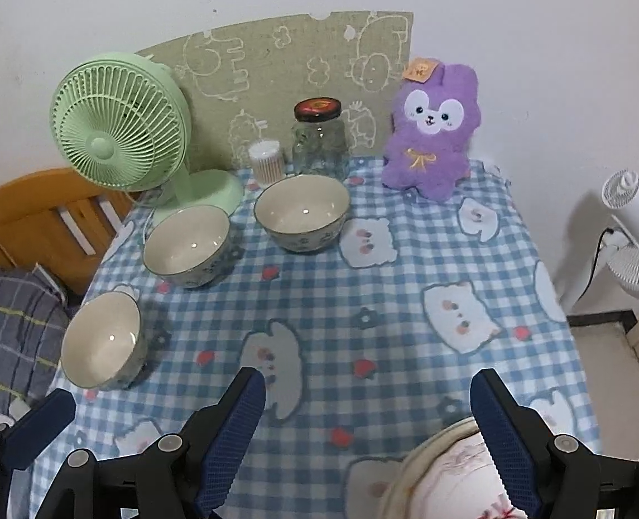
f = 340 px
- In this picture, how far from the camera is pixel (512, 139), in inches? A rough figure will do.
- 22 inches, roughly.
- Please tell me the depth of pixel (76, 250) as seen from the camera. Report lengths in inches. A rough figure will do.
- The camera is 32 inches from pixel (76, 250).
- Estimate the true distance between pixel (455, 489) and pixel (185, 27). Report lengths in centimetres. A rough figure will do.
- It comes to 70 centimetres.
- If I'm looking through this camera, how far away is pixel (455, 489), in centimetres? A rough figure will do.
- It's roughly 23 centimetres from the lens.
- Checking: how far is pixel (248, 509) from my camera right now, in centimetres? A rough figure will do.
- It's about 26 centimetres away.
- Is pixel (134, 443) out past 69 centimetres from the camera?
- No
